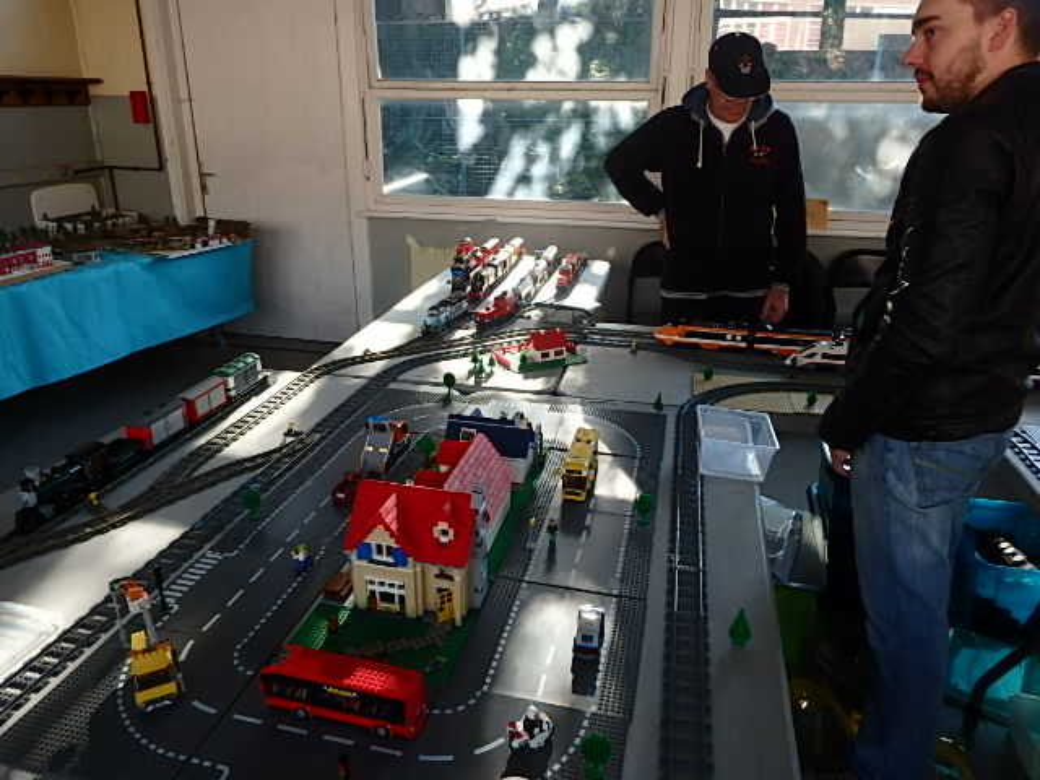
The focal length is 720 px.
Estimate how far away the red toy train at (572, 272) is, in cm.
328.0
